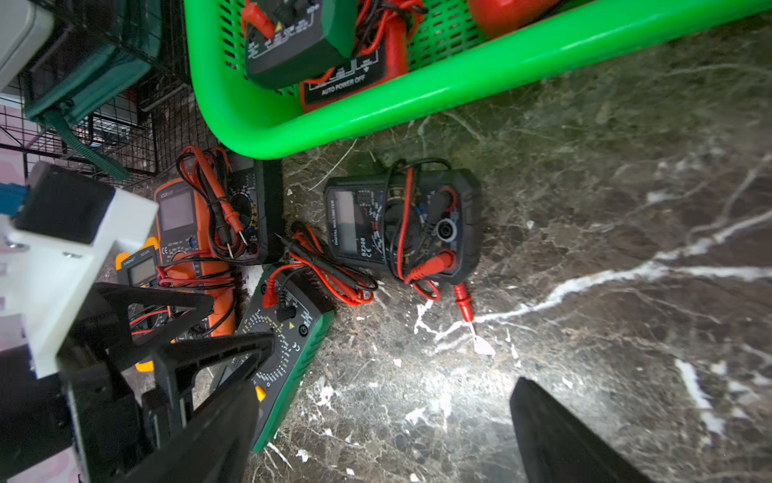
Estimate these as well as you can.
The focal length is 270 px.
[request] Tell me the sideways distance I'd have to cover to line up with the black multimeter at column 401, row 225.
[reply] Right 1.1 centimetres
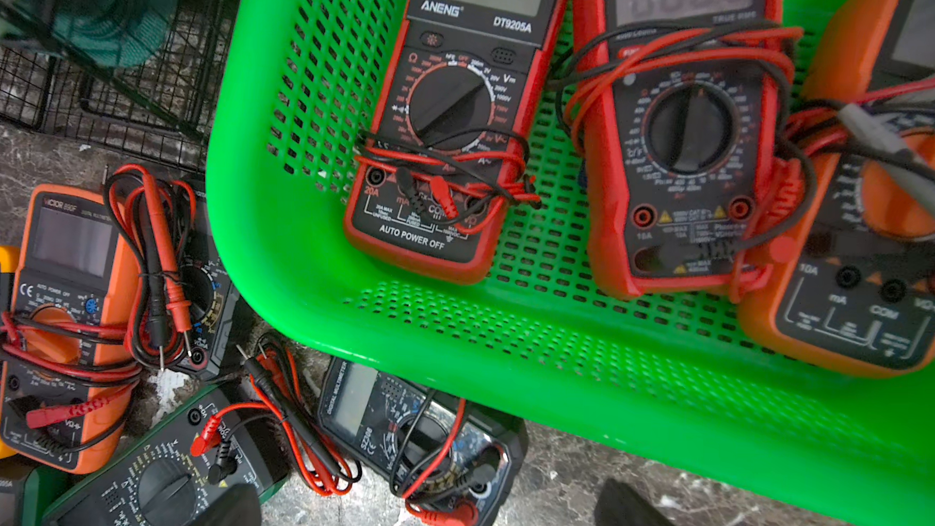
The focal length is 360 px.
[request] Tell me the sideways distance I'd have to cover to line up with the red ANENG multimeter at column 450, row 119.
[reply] Right 1.2 centimetres
